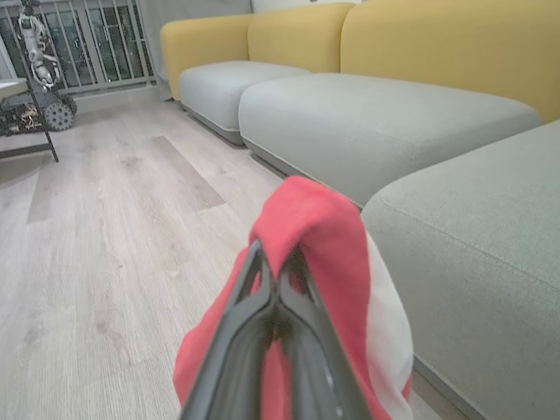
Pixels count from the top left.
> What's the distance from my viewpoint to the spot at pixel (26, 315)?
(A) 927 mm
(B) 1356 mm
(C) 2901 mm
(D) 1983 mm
(A)
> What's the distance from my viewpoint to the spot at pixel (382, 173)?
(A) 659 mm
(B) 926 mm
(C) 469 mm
(B)
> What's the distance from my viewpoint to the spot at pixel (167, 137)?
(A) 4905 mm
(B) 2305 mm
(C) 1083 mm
(B)
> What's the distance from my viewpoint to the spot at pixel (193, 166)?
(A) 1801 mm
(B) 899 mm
(A)
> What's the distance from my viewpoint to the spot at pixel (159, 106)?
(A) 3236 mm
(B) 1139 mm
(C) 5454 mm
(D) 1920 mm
(A)
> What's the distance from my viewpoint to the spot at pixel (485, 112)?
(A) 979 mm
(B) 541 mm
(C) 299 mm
(A)
